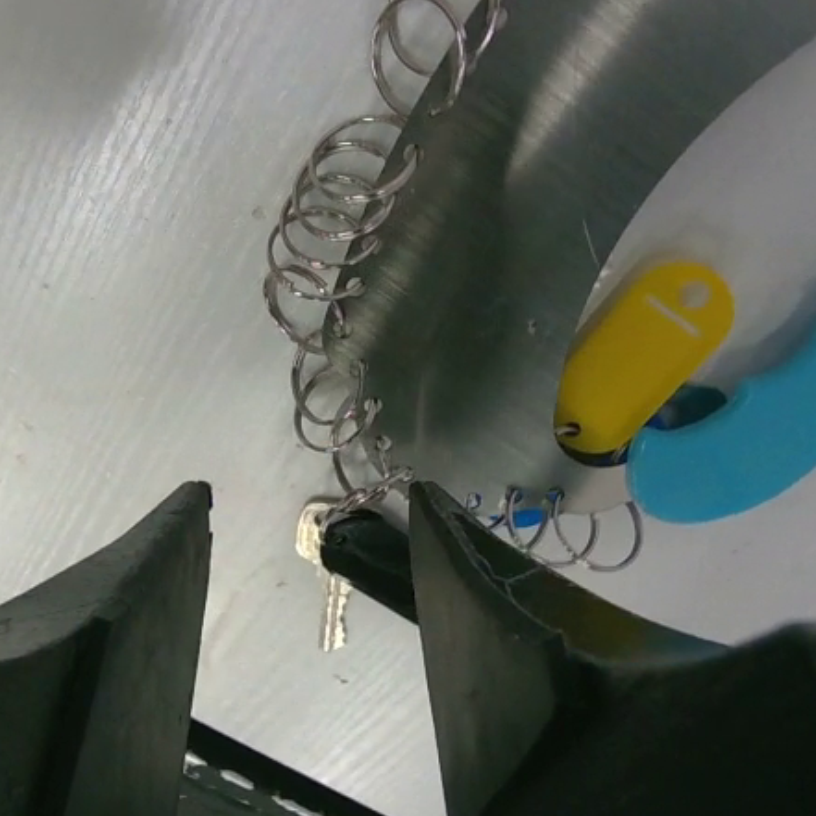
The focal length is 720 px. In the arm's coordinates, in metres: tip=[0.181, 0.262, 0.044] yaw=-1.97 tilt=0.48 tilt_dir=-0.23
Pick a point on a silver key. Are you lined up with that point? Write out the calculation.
Silver key: at (309, 531)
Spot straight below the gripper: (324, 421)
Offset right in the picture ≈ -0.004 m
Offset up in the picture ≈ -0.033 m
Picture right, in the arm's axes = (cos(yaw), sin(yaw)) = (cos(-1.97), sin(-1.97)) = (-0.389, -0.921)
Picture up, in the arm's axes = (-sin(yaw), cos(yaw)) = (0.921, -0.389)
Move = offset right · picture right + offset up · picture up = -0.004 · (-0.389, -0.921) + (-0.033) · (0.921, -0.389) = (-0.029, 0.017) m
Target = tip + move = (0.181, 0.262) + (-0.029, 0.017) = (0.152, 0.279) m
Distance to move = √((-0.029)² + 0.017²) = 0.034 m
Lined up (within 0.02 m)? 0.034 ≥ 0.02, so no
